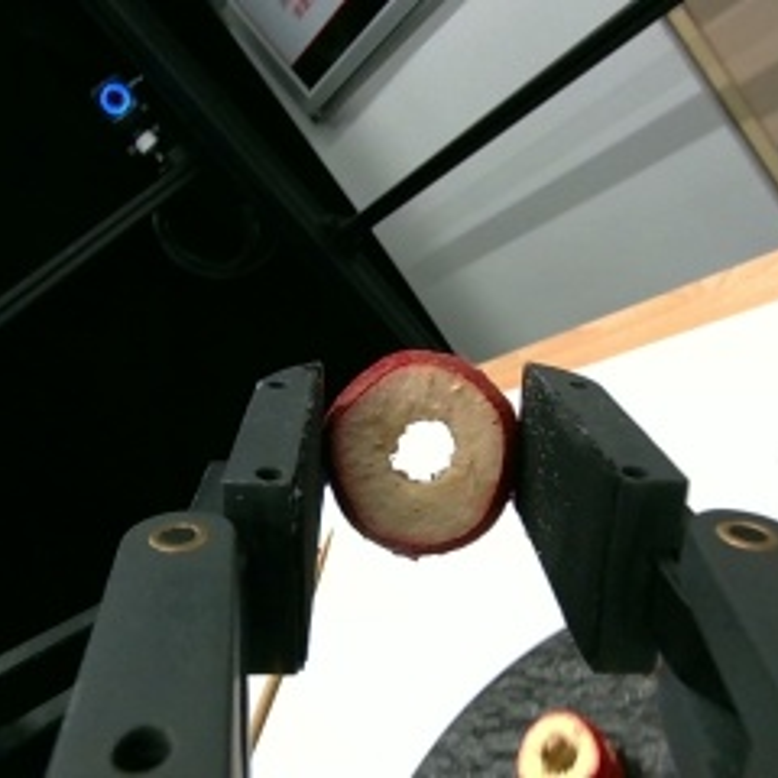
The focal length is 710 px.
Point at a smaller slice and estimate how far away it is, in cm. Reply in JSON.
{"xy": [559, 747], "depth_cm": 21.2}
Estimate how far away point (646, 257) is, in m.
1.51
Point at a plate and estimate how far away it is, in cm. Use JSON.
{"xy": [484, 737], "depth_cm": 24.4}
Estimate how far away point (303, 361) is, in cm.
157.4
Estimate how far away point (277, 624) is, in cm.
7.6
